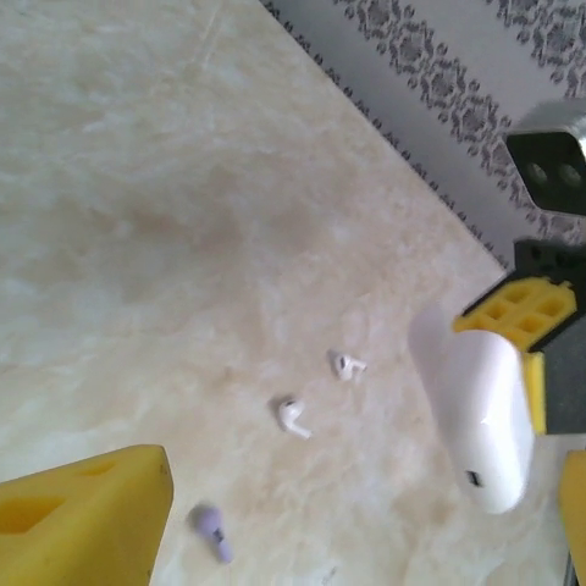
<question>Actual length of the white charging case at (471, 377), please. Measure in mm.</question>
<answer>53</answer>
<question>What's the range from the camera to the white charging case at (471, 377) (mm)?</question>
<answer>135</answer>
